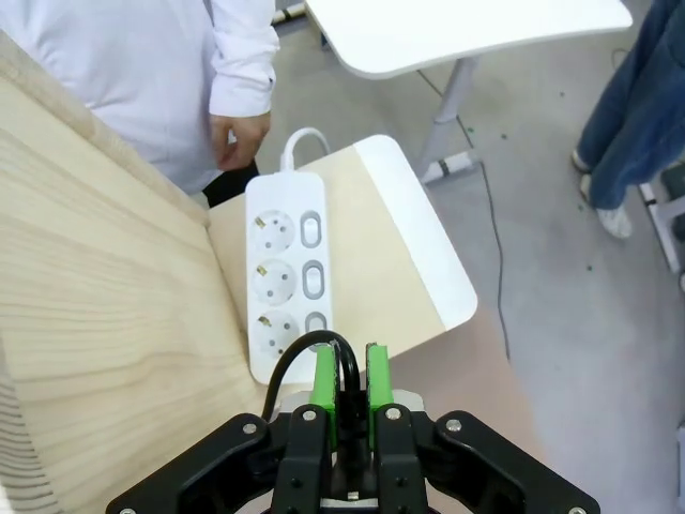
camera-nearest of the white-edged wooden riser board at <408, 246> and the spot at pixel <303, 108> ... The white-edged wooden riser board at <408, 246>
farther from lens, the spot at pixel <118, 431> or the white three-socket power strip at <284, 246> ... The white three-socket power strip at <284, 246>
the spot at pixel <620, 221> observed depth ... 127 cm
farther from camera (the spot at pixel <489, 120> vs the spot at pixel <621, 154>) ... The spot at pixel <489, 120>
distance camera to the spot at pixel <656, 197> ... 134 cm
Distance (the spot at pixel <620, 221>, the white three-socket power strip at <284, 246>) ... 150 cm
